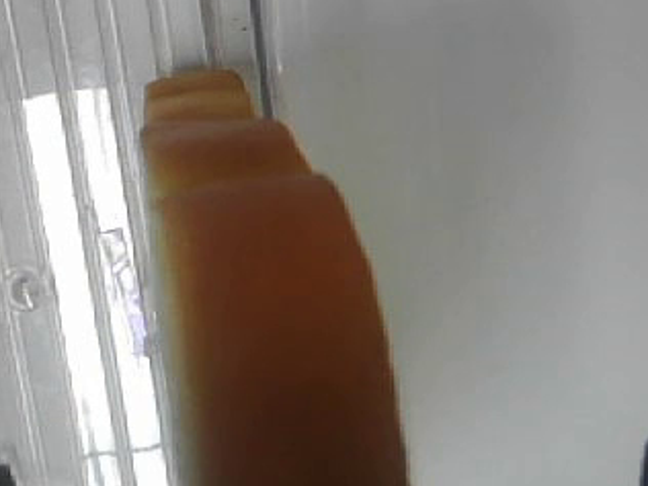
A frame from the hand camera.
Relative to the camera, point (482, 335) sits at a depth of 9.2 in.
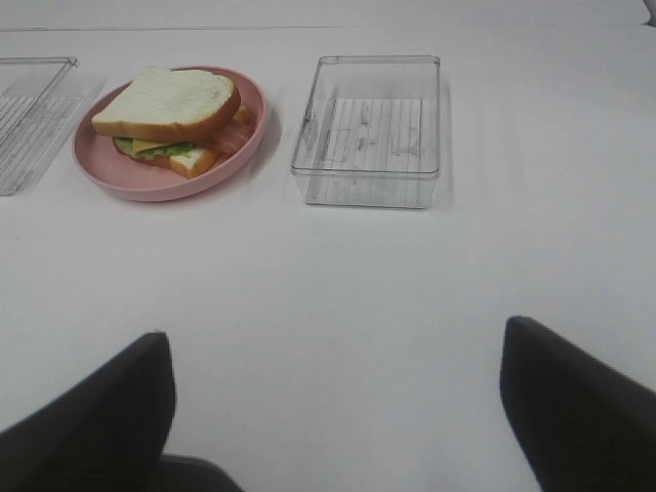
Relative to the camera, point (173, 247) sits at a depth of 18.5 in.
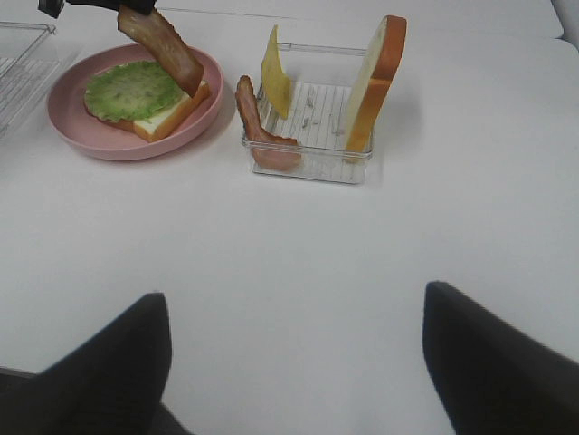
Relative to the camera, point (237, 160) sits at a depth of 19.8 in.
